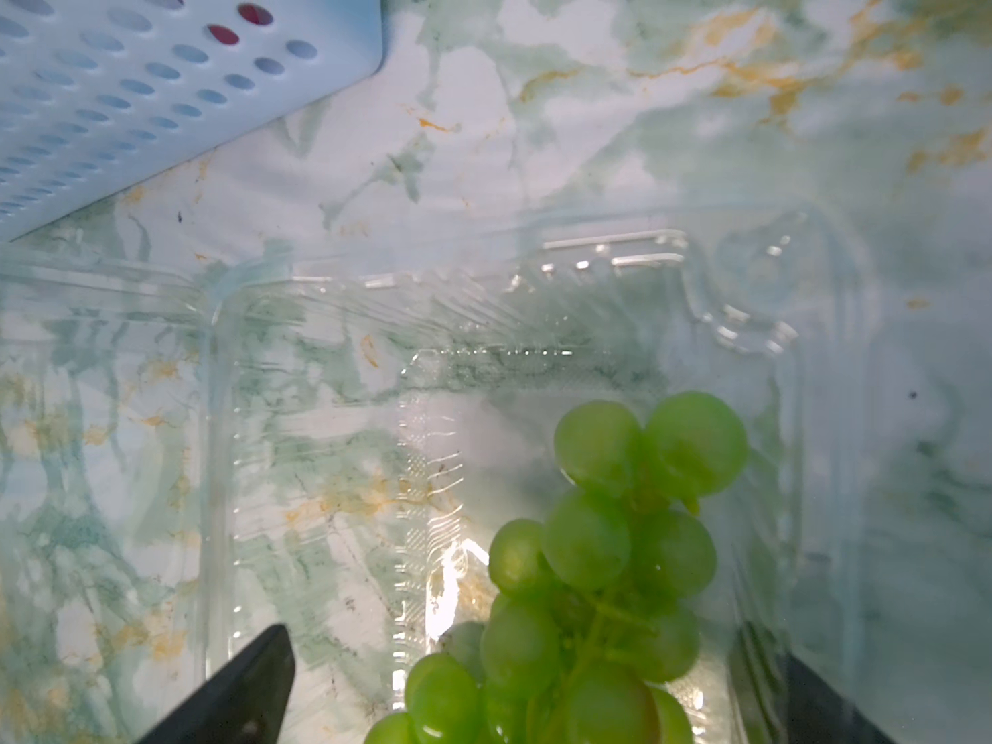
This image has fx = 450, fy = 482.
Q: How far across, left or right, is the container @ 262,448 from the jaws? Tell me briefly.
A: Just about 96mm left.
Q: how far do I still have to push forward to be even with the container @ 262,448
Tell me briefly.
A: About 88mm, forward only.
